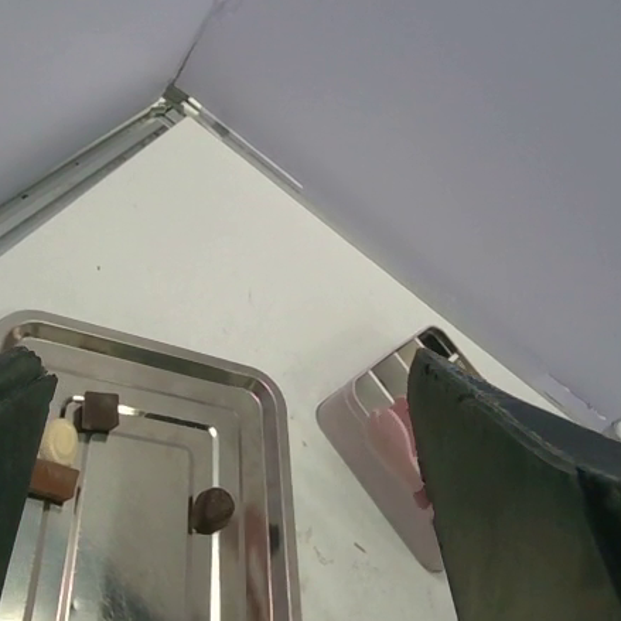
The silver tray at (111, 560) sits 326 mm from the gripper's fingertips.
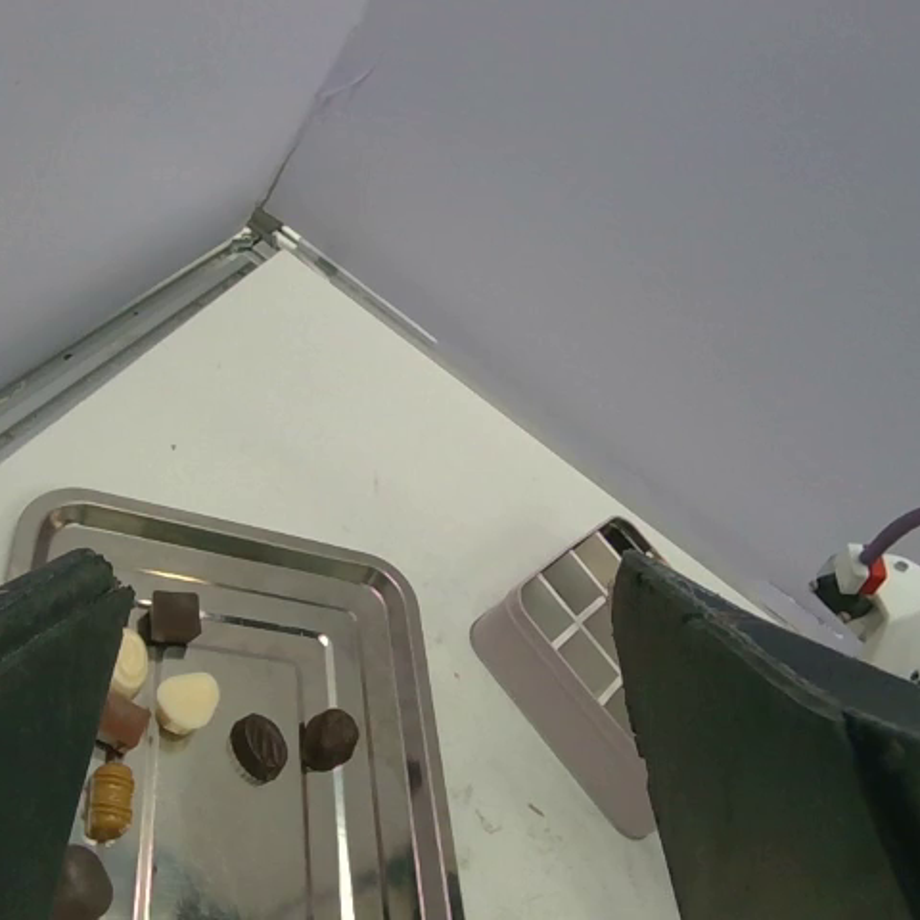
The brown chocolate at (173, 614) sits 338 mm from the gripper's fingertips.
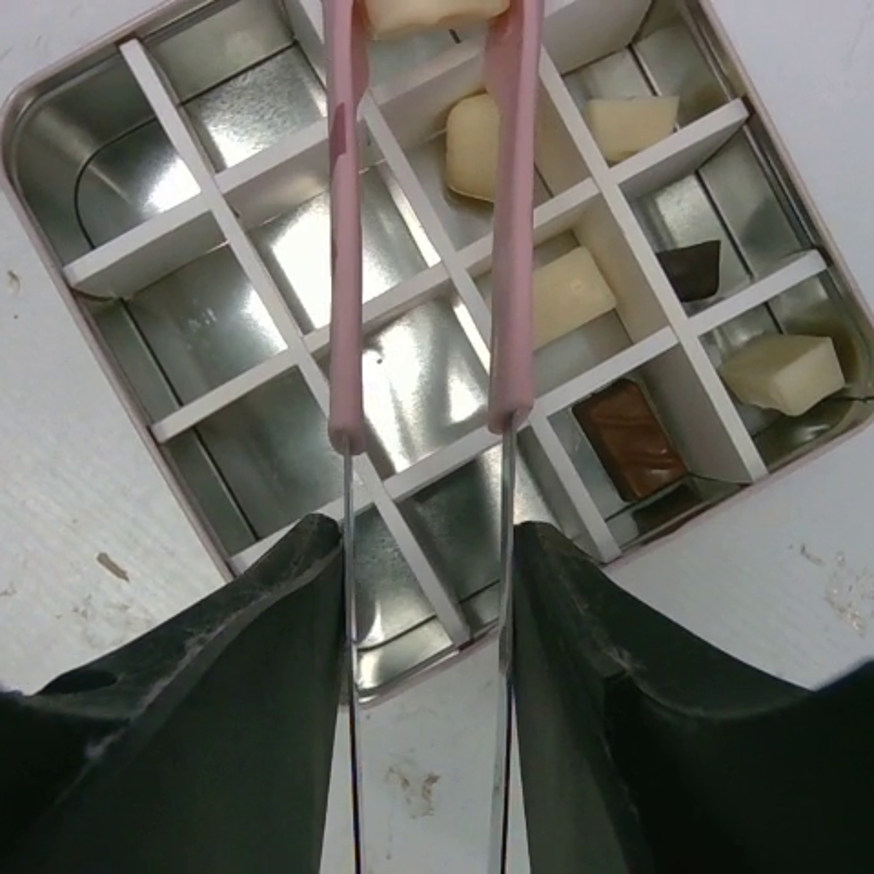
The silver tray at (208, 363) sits 131 mm from the gripper's fingertips.
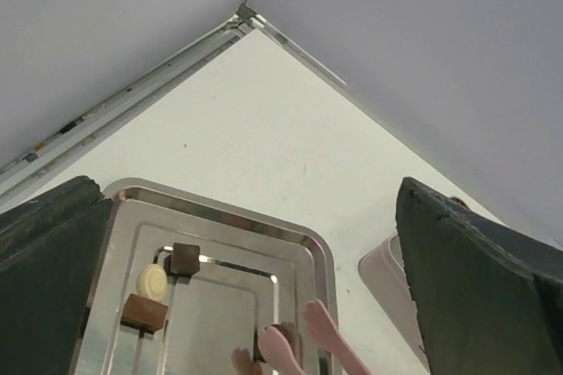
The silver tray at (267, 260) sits 396 mm from the gripper's fingertips.
